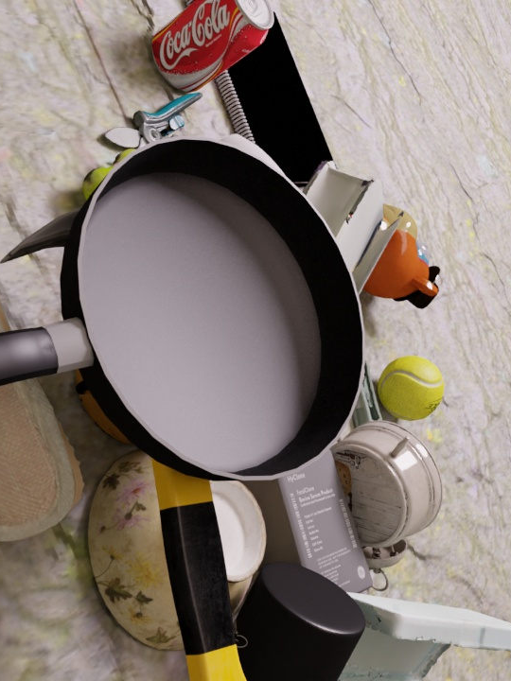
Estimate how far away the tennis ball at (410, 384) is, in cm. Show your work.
Endpoints: (376, 387), (444, 387)
Actual size: about 6.9 cm
Size in pixels = 444 - 376 = 68 px
Focal length: about 870 px
Depth = focal length * actual size / size in pixels = 870 * 6.9 / 68 = 88.3 cm
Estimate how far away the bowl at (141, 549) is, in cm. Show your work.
Endpoints: (145, 454), (145, 645)
Actual size: about 13.2 cm
Size in pixels = 645 - 454 = 191 px
Depth = focal length * actual size / size in pixels = 870 * 13.2 / 191 = 60.1 cm
